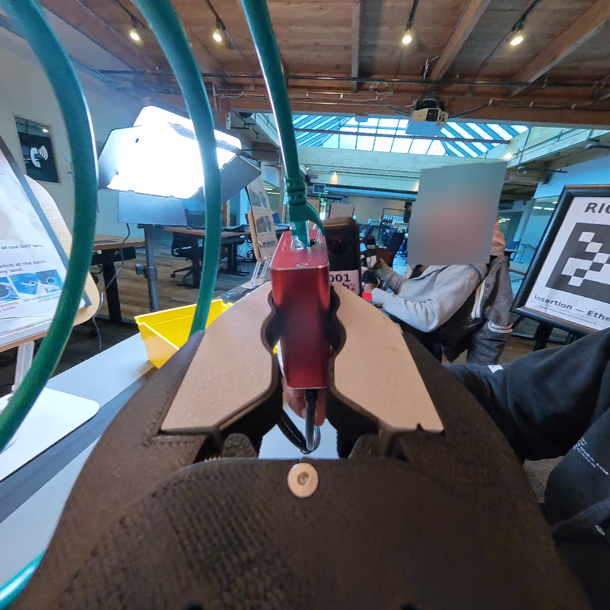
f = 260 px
From the lens, the surface at (464, 1) is about 2.81 m away.
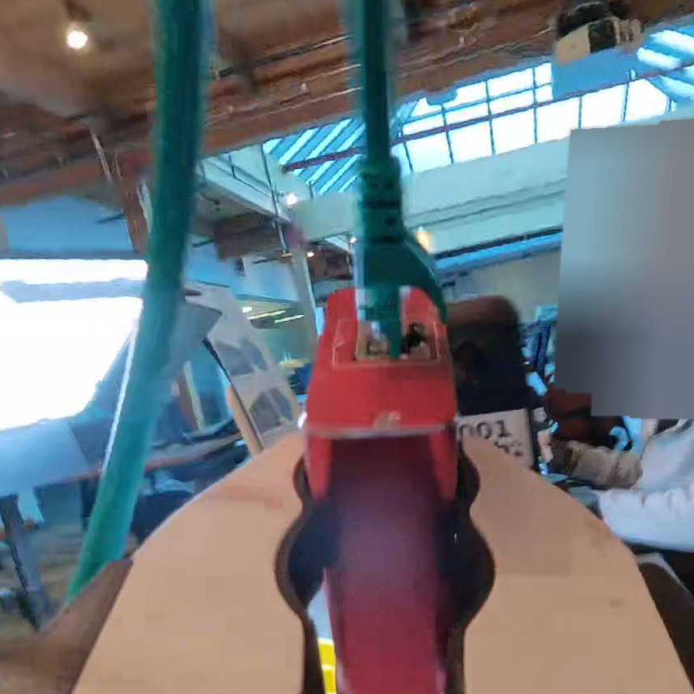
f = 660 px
From the lens, the surface at (407, 652) is about 0.11 m away.
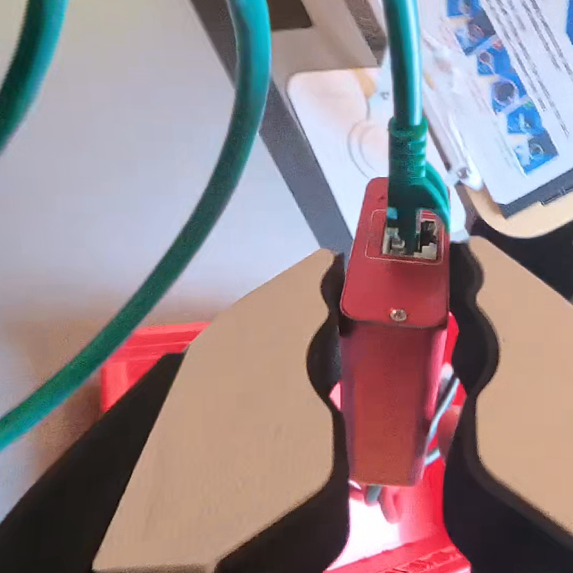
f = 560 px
From the lens, the surface at (160, 486) is about 0.08 m away.
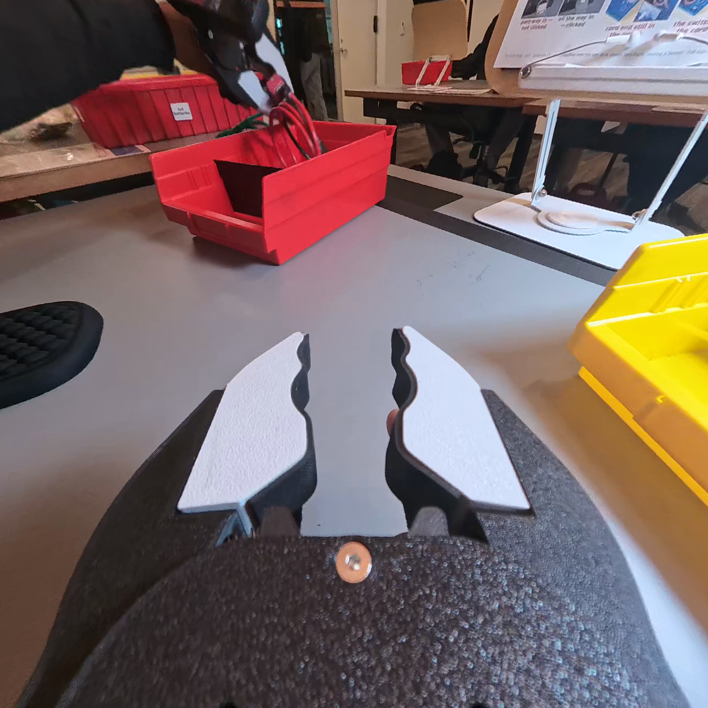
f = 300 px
From the lens, the surface at (57, 452) is about 0.21 m away.
